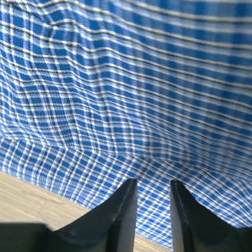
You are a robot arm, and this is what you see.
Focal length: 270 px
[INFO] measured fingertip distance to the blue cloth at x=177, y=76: 0.059 m
